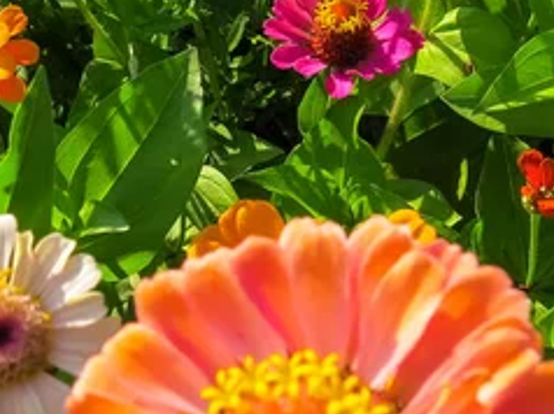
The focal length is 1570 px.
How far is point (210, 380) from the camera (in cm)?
31.4
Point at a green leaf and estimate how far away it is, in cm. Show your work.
Location: (136, 161)
Opposite edges: (96, 257), (187, 52)
Size in the image = √((187 − 96)² + (257 − 52)²) = 224 px
Physical size ≈ 6.0 cm
Distance from the camera = focal length × physical size ÷ size in the image = 1570 × 6.0 ÷ 224 = 42.1 cm
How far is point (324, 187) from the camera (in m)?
0.467
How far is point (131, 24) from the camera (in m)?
0.507
